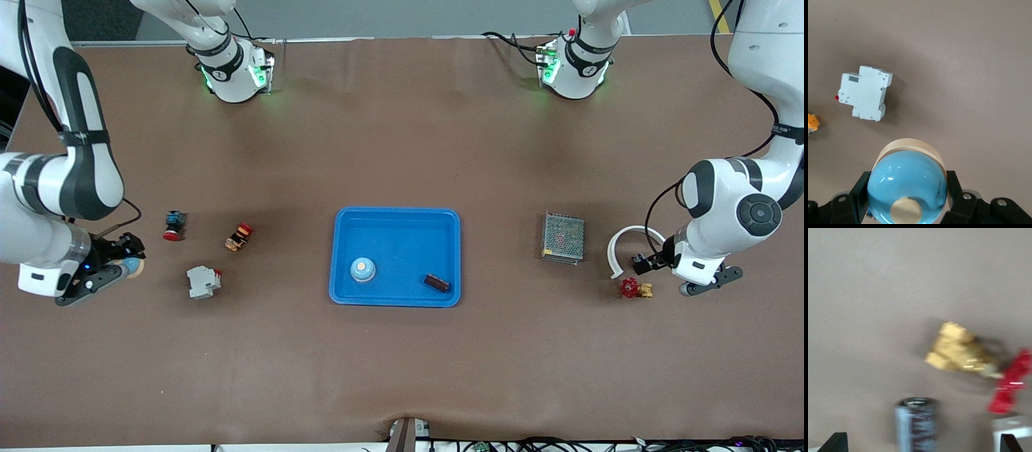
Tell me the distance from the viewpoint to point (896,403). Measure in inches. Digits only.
8.8
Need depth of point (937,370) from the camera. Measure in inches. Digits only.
8.5
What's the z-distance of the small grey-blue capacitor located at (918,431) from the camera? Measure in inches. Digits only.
7.9
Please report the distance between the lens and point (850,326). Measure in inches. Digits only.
8.8
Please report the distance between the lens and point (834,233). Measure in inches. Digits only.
8.6
